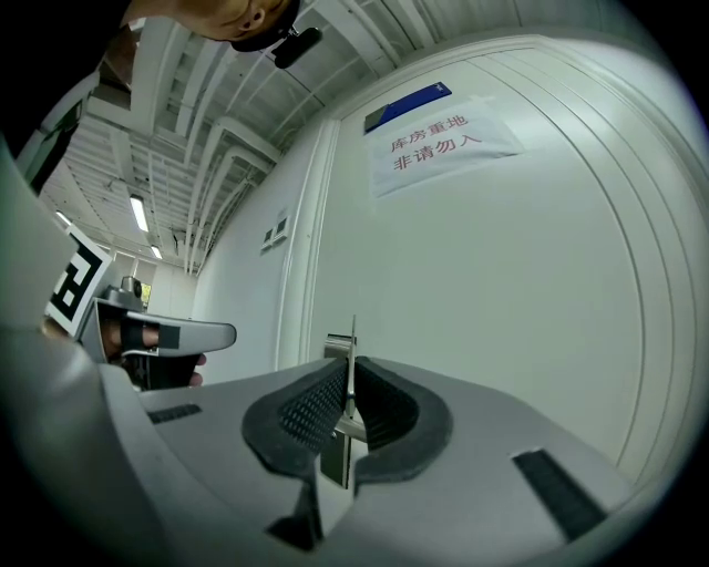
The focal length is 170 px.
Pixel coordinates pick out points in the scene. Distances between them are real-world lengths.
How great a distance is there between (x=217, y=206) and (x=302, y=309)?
217.8 centimetres

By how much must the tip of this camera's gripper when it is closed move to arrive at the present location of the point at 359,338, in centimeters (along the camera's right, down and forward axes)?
(1.8, 5.2, 17.6)

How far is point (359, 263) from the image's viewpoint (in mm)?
323

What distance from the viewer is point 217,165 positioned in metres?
0.995

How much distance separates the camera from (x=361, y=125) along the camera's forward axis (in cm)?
46.2

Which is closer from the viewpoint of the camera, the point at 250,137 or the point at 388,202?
the point at 388,202

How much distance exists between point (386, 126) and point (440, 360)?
0.577m

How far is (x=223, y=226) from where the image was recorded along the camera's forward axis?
6.456ft

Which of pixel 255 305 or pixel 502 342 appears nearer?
pixel 502 342

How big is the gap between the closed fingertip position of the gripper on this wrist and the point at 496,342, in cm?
19.1

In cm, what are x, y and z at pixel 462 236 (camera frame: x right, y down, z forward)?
(15.9, -6.1, 21.4)

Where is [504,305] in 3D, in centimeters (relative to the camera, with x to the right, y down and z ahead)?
(18.7, 3.3, 16.4)

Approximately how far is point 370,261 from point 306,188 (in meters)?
0.385

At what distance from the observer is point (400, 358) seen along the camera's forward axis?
0.756 feet

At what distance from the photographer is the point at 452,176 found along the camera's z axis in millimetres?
238

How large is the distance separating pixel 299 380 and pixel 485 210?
0.293m

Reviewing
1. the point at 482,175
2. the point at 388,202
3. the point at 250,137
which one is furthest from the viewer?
the point at 250,137

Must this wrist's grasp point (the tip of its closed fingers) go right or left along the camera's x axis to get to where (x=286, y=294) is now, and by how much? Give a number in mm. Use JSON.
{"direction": "left", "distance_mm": 167}

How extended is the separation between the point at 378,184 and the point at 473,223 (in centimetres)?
22.2

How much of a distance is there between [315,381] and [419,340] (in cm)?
19.2

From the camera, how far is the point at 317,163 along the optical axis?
0.531 metres

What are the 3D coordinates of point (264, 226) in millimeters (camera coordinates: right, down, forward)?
(-437, -255, 744)

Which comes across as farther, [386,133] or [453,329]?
[386,133]

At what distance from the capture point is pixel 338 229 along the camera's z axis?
0.389 m

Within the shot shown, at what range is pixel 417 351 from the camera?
0.218 metres

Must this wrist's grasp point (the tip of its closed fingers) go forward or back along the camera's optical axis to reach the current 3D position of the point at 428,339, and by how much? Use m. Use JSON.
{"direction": "forward", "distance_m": 0.107}

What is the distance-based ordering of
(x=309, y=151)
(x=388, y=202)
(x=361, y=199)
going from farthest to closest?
(x=309, y=151) > (x=361, y=199) > (x=388, y=202)
